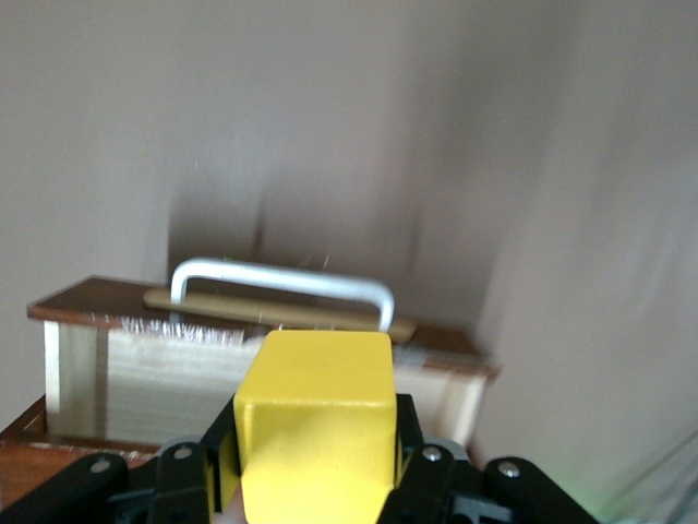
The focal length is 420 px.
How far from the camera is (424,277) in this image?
480mm

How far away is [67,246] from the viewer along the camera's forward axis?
0.456m

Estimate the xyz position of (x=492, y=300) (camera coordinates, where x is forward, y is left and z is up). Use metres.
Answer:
(0.491, -0.164, -0.043)

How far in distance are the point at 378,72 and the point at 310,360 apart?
14.00 inches

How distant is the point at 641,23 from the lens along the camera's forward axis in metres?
0.413

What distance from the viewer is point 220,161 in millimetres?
437

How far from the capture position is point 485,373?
0.305 meters

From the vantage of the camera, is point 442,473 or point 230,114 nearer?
point 442,473

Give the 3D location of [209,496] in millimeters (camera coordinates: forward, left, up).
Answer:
(102, 34, -56)

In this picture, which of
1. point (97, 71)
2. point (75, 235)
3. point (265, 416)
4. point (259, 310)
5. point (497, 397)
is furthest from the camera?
point (497, 397)

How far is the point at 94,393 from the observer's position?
36.3 centimetres

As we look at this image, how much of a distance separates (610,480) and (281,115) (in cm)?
63.3

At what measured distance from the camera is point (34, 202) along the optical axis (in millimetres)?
442

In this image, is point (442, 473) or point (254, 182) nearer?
point (442, 473)

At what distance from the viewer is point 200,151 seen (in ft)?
1.421

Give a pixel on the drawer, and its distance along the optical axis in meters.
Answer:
[165, 372], 0.364 meters

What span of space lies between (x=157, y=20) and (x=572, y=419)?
65.5 cm

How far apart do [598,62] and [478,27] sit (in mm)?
129

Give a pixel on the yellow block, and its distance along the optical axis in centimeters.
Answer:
(317,419), 12.3 centimeters
